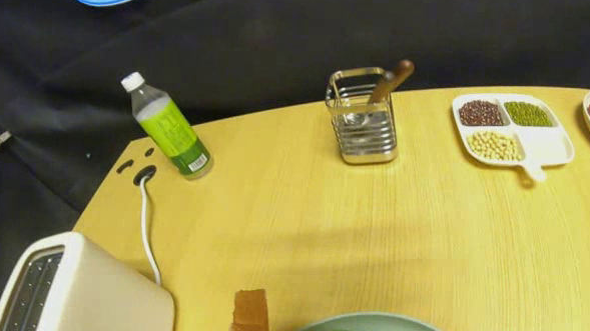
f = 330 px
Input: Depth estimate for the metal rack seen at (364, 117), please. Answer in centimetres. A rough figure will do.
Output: Approximately 38 centimetres.
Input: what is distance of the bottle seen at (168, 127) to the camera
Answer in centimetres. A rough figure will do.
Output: About 46 centimetres from the camera.
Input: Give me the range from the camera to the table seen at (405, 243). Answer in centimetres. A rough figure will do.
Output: 31 centimetres or so.
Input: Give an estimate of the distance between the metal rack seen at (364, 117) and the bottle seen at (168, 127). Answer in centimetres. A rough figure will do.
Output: Roughly 27 centimetres in a straight line.
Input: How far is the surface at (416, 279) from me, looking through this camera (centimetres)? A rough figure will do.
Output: It's 28 centimetres away.
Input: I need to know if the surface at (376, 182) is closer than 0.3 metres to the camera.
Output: No.
